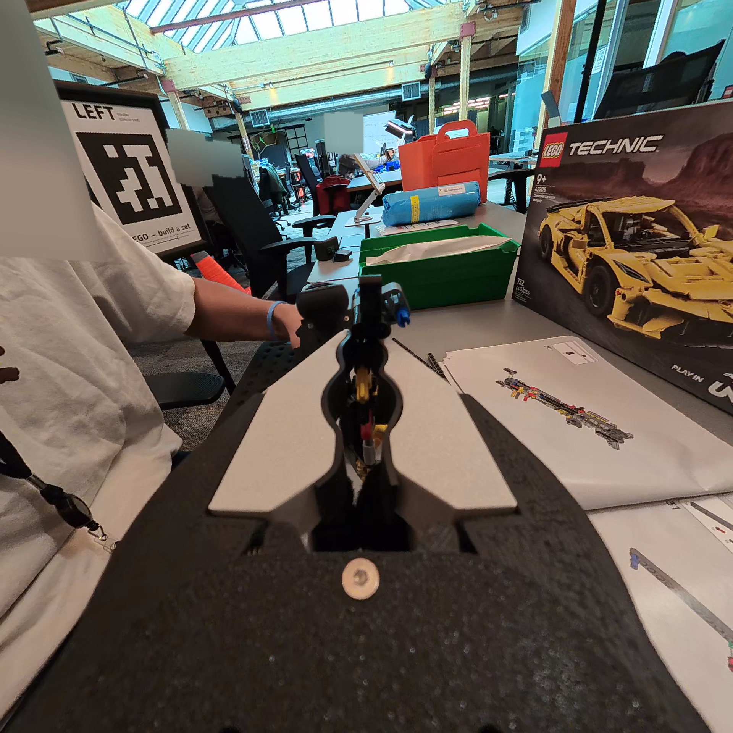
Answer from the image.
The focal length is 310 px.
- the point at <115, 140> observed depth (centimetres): 59.1
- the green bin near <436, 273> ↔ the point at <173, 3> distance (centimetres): 753.1
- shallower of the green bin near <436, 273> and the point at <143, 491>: point at <143, 491>
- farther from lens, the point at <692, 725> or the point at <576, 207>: point at <576, 207>
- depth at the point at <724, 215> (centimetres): 28.2
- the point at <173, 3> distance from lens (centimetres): 474.4
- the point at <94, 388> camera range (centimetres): 33.7
